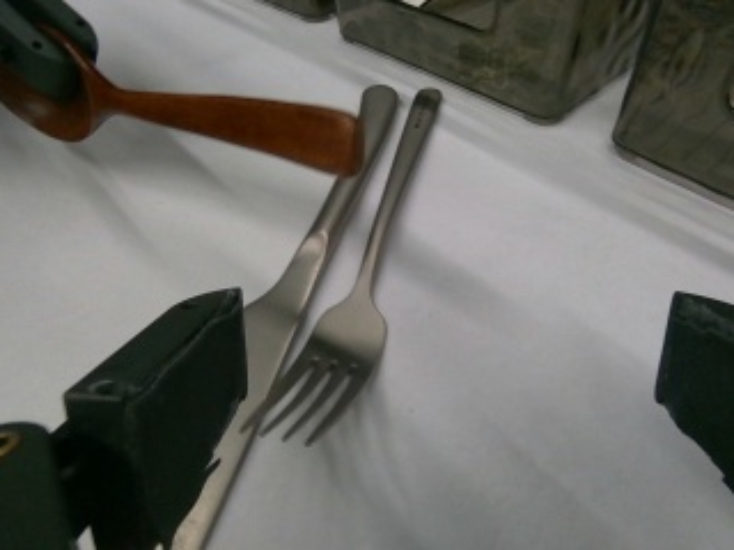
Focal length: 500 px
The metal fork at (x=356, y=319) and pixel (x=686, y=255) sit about 0.113 metres from each other.
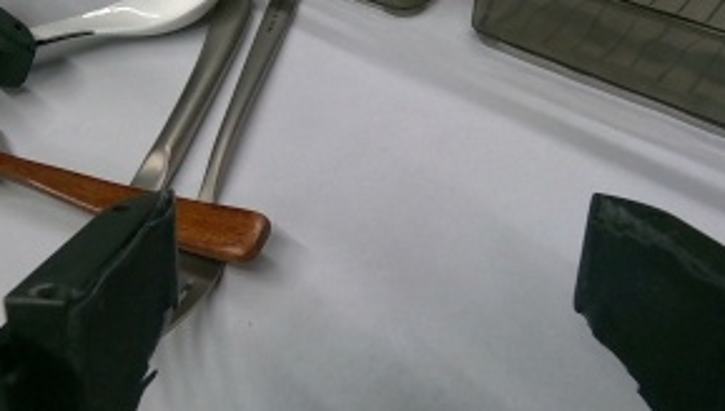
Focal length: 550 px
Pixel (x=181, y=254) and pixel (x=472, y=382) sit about 0.086 metres from each other.
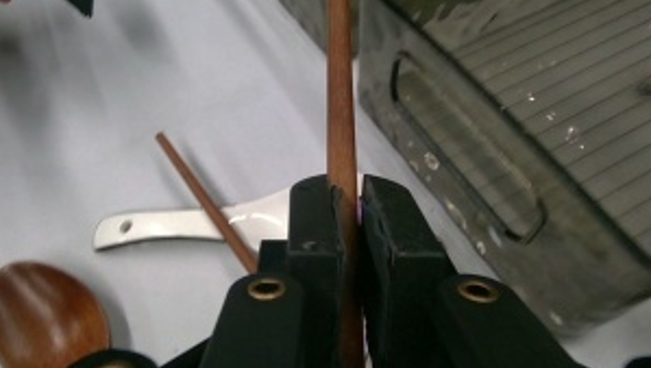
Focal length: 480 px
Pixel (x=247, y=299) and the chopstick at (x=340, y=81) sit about 0.075 metres from each other.
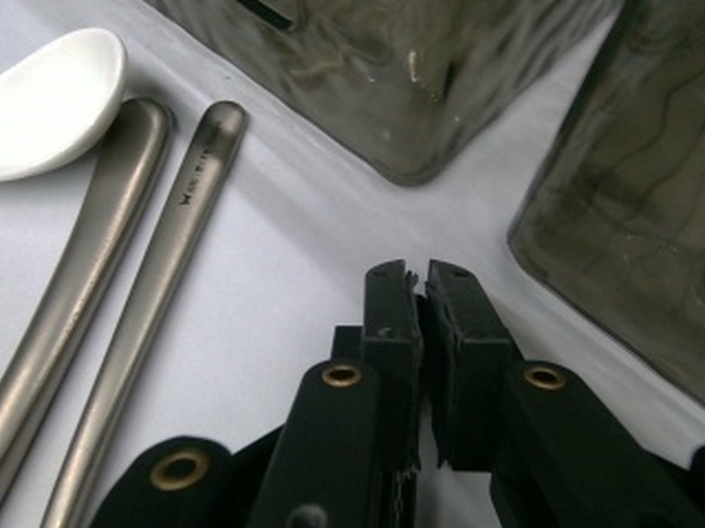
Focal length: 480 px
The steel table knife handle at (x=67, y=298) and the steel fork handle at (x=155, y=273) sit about 0.021 metres from each other.
